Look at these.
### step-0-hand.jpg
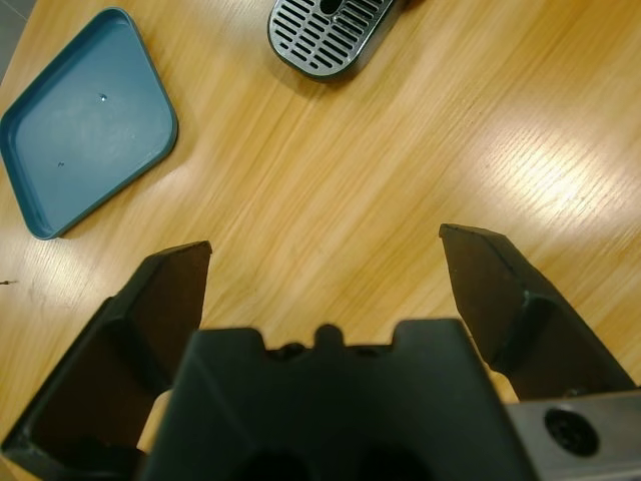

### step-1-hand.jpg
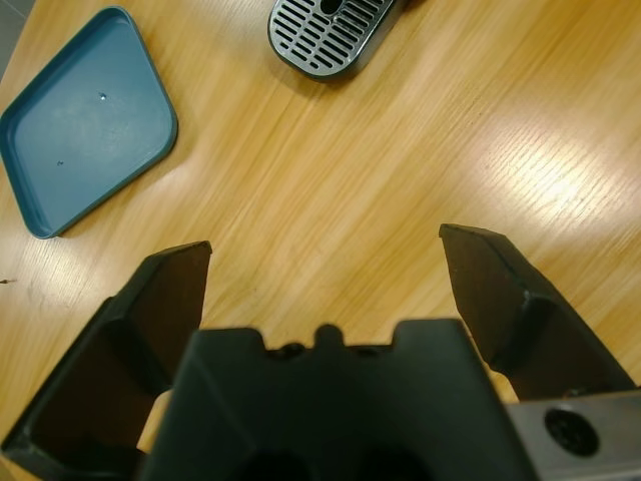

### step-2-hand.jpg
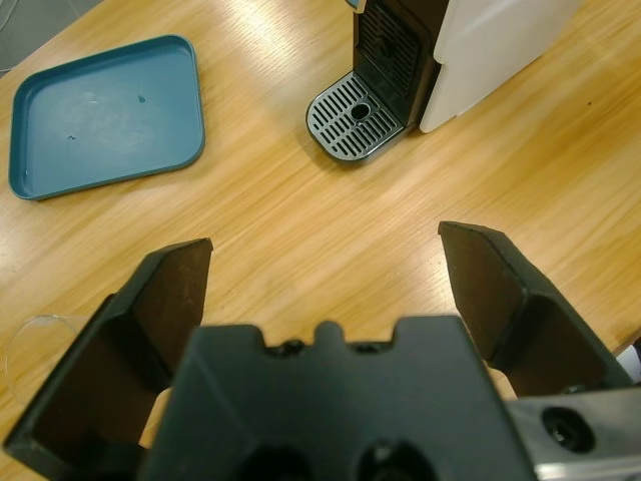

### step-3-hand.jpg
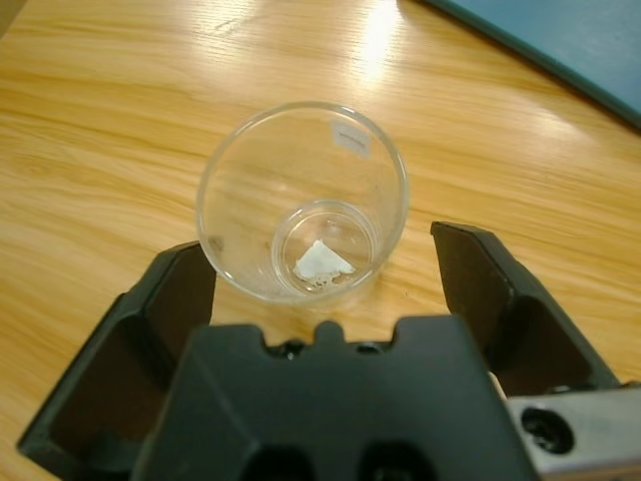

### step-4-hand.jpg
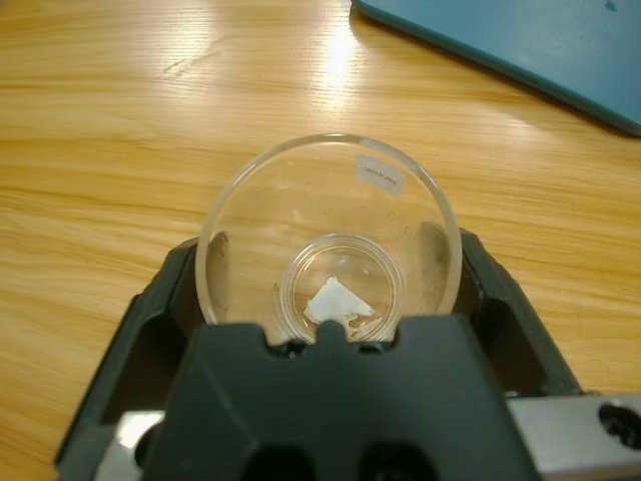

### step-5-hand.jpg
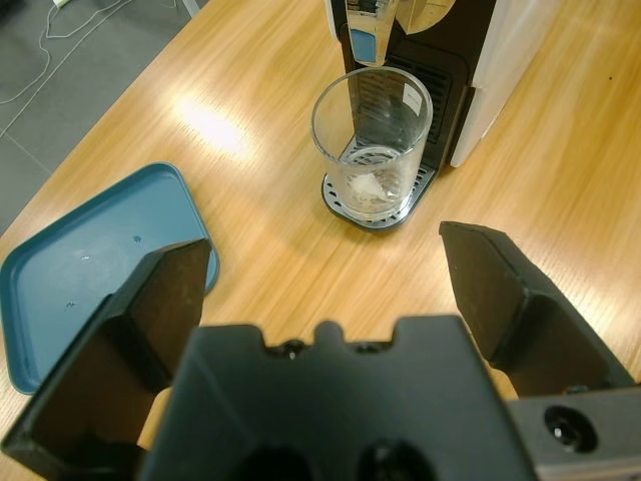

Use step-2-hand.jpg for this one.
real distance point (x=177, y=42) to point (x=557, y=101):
431 mm
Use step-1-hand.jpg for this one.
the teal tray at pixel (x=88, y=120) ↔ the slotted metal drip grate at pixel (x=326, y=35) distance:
274 mm
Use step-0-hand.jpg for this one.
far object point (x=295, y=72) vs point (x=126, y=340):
point (x=295, y=72)
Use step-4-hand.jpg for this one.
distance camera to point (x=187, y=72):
216 mm
